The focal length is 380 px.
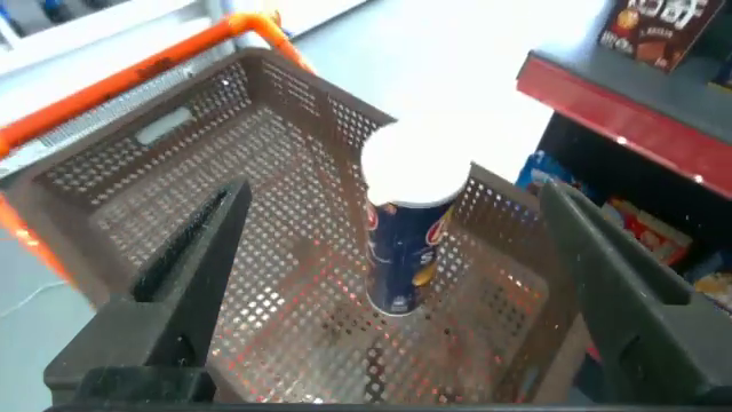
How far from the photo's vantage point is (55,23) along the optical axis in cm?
119.7

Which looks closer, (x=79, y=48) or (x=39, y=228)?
(x=39, y=228)

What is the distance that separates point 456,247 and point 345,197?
150 millimetres

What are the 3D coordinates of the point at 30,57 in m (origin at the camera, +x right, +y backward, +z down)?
(-1.037, -1.161, -0.478)

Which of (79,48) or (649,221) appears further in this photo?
(79,48)

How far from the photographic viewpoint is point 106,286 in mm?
338

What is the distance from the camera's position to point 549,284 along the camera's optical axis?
414mm

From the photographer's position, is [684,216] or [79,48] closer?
[684,216]

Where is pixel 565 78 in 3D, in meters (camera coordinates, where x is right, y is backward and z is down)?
(0.227, -0.445, -0.158)

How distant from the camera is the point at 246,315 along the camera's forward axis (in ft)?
1.335

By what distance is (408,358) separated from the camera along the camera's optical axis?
386 mm

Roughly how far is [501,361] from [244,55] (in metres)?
0.483

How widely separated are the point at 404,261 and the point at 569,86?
1.022 feet

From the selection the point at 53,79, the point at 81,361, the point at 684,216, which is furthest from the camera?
the point at 53,79

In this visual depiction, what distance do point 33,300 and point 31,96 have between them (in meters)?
0.639

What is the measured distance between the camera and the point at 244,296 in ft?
1.365

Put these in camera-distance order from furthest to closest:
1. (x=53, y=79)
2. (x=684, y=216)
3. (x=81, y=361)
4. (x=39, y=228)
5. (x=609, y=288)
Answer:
1. (x=53, y=79)
2. (x=684, y=216)
3. (x=39, y=228)
4. (x=609, y=288)
5. (x=81, y=361)

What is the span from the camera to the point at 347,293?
42.2 cm

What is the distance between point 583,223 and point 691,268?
0.760 metres

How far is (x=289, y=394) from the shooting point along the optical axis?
0.371 meters

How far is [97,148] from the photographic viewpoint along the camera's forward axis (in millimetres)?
428

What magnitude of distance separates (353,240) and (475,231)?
0.472ft

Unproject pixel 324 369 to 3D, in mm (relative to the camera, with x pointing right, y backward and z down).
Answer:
(-46, -383, 155)
